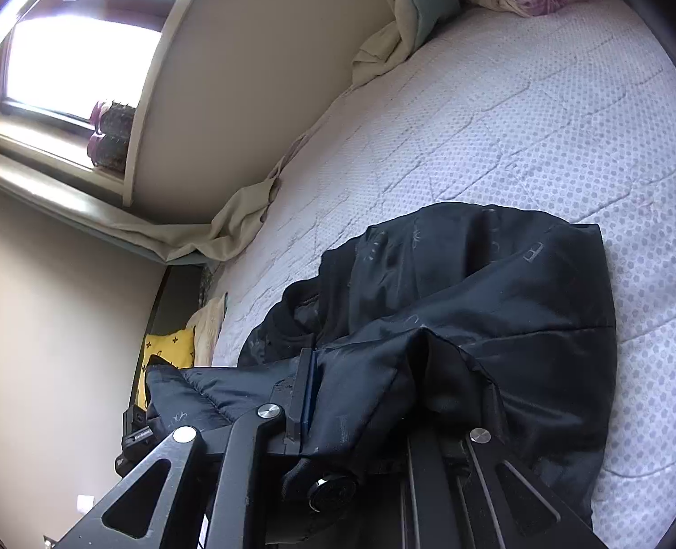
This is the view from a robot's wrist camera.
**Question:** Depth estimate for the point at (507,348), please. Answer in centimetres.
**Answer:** 10.4cm

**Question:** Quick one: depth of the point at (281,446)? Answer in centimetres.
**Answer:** 6.8cm

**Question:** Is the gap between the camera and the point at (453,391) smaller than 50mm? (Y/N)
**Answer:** N

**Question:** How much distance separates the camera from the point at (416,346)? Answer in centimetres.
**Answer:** 8.0cm

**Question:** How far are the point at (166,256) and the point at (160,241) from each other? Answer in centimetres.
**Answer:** 7.0cm

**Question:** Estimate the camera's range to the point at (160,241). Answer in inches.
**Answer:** 37.0in

